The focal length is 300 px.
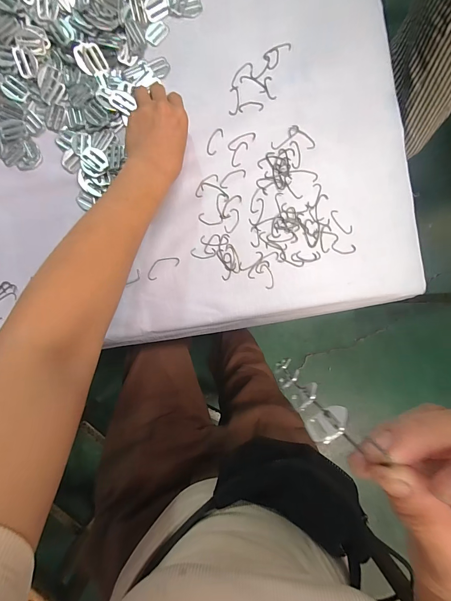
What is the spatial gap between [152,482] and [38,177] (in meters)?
0.443

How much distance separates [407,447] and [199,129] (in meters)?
0.408

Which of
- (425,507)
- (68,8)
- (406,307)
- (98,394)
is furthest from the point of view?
(406,307)

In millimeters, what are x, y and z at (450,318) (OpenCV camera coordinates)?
(848, 66, 1129)

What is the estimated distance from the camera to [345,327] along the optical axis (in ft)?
3.951

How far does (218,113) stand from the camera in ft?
1.304

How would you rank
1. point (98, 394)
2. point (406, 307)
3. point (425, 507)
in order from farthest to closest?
point (406, 307) → point (98, 394) → point (425, 507)

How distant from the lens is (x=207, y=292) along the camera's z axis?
15.39 inches

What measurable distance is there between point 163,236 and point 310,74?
0.293 meters

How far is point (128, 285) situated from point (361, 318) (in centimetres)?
106.3

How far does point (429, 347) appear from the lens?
1171 mm

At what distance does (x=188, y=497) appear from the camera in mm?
375

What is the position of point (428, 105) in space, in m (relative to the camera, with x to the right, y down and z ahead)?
(0.445, -0.428, 0.657)

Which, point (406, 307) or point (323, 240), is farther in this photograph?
point (406, 307)

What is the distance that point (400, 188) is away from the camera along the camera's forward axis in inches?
16.10

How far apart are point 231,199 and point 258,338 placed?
868 mm

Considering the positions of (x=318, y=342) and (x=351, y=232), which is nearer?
(x=351, y=232)

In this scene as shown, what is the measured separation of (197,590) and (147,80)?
0.513 meters

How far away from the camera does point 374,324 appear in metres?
1.207

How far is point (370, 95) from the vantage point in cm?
40.7

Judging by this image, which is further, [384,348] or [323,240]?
[384,348]

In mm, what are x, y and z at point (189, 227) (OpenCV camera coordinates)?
(-48, -96, 393)

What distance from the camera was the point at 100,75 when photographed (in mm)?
379
